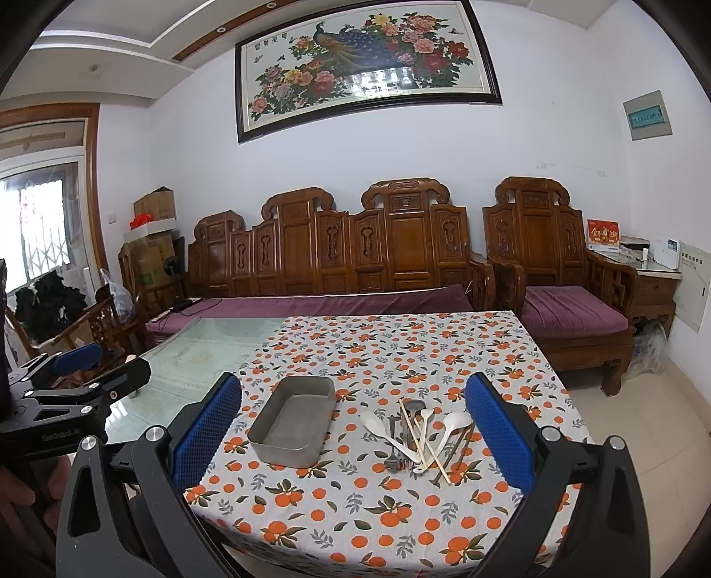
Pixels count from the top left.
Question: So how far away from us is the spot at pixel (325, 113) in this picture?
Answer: around 1.47 m

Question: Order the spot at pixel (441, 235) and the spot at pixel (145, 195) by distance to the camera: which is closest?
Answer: the spot at pixel (441, 235)

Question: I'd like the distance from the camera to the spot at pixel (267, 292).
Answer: around 1.82 m

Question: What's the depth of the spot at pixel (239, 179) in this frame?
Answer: around 1.77 m

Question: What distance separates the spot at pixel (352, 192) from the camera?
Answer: around 1.62 m

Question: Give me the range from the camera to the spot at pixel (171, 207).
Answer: around 1.95 m

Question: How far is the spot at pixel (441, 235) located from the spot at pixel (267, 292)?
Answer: around 1.19 m

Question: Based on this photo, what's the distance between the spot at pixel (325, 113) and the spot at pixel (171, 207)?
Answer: around 1.57 m

